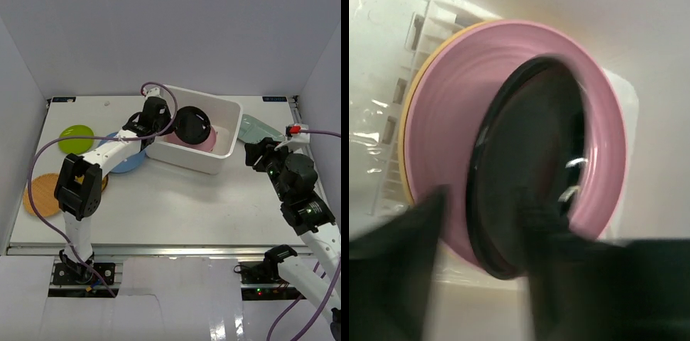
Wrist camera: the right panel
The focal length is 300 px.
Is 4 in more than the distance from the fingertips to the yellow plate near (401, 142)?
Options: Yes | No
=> Yes
